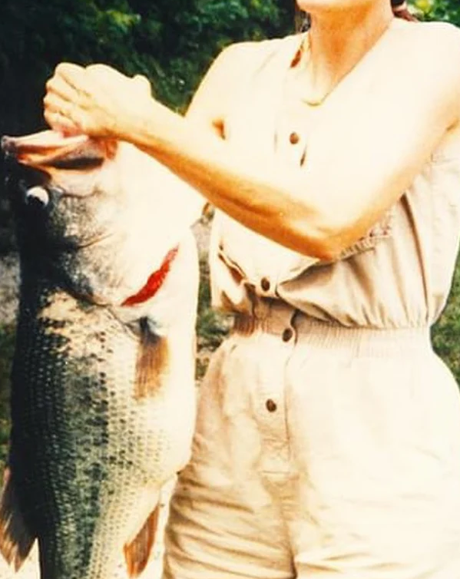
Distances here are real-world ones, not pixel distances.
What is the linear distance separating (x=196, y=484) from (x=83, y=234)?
0.47 meters

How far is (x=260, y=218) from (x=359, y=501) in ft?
1.62

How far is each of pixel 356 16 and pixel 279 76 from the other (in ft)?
0.59

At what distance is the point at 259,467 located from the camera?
2.13 meters

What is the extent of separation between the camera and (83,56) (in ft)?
20.3

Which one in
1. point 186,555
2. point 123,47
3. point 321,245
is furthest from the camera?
point 123,47

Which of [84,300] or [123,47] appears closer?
[84,300]

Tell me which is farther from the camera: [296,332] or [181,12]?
[181,12]

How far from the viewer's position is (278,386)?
2087 mm

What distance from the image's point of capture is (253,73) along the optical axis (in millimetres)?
2226

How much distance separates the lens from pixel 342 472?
206cm

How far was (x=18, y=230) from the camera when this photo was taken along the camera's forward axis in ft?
7.06

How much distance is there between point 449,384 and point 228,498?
41 cm

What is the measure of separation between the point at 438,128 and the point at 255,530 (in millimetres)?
722

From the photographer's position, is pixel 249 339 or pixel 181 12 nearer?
pixel 249 339

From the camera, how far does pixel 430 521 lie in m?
2.09

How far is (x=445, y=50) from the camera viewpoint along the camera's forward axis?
201 centimetres

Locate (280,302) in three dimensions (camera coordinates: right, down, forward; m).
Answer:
(0.08, 0.02, 2.11)

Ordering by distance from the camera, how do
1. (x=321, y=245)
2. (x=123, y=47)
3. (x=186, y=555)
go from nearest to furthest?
1. (x=321, y=245)
2. (x=186, y=555)
3. (x=123, y=47)

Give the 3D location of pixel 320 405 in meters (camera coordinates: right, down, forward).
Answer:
(0.14, 0.18, 2.06)

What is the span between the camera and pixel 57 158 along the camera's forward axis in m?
2.03

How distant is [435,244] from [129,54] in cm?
445

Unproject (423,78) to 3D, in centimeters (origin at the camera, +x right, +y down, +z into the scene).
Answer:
(29, -32, 196)
